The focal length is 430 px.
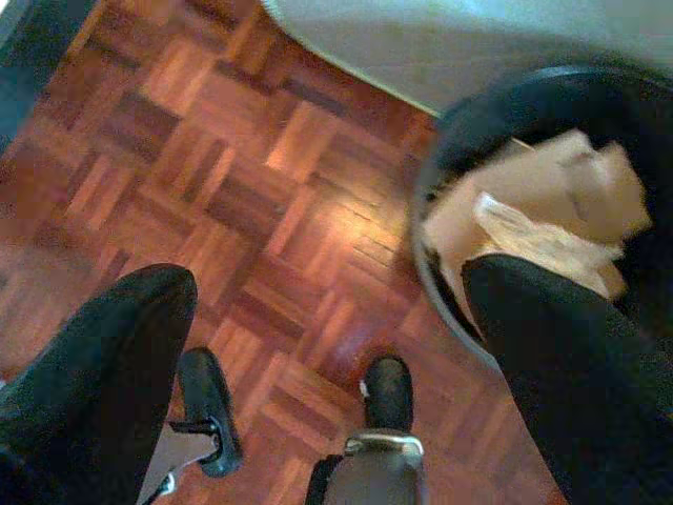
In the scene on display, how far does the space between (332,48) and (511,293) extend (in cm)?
64.5

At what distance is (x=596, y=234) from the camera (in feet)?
1.629

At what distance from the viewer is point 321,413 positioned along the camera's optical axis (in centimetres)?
65.8

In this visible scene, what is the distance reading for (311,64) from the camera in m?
0.702

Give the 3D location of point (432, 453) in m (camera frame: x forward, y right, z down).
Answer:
(0.632, 0.143, 0.307)

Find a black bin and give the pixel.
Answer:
[495, 116]

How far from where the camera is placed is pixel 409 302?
65.2 cm

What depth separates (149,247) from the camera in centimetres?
70.8

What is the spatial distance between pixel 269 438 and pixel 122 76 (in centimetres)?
66.2

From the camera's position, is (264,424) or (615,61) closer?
(615,61)

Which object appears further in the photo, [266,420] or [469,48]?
[266,420]

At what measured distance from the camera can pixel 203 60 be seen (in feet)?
2.387

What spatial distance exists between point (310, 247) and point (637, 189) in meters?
0.432

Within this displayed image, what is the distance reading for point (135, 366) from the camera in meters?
0.072

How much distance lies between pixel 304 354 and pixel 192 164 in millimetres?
362

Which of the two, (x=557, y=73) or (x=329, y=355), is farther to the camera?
(x=329, y=355)

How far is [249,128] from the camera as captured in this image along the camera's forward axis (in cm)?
70.5

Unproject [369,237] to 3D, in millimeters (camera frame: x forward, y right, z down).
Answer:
(670, 52, -16)
